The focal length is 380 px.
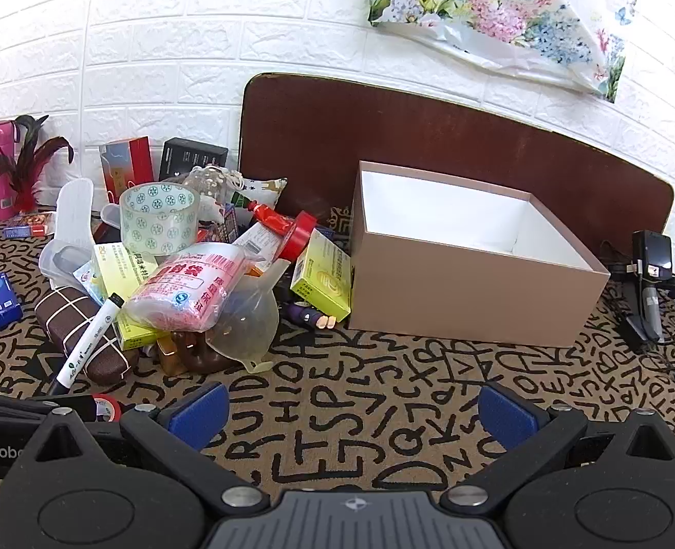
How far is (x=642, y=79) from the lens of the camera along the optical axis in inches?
19.75

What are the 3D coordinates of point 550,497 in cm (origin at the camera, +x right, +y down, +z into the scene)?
(3.5, 3.6, 4.8)

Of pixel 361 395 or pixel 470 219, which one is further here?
pixel 470 219

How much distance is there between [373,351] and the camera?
1.298 feet

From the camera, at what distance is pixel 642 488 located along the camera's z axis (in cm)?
4.3

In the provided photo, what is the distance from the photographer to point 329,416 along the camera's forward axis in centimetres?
31.5

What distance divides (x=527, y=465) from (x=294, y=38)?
613 millimetres

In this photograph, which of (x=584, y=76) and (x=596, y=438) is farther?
(x=584, y=76)

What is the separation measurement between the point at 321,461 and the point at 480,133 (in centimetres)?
53.1

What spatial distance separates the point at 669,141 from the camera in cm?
55.7

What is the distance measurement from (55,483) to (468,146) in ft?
2.088

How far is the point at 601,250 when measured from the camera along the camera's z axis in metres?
0.646

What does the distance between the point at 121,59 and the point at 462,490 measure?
0.723m

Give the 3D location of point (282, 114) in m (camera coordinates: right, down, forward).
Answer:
(-0.087, -0.249, 0.558)

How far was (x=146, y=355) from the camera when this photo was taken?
0.344 meters

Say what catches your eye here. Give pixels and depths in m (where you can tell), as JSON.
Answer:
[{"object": "dark board", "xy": [447, 139], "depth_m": 0.571}, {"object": "red-printed bag", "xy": [182, 288], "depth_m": 0.304}, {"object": "brown checked case", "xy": [81, 326], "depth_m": 0.311}, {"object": "empty tan box", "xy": [468, 288], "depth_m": 0.387}, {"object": "big clear tape roll", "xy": [158, 218]}]

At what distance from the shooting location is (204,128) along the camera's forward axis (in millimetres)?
579

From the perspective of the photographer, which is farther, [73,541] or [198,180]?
[198,180]
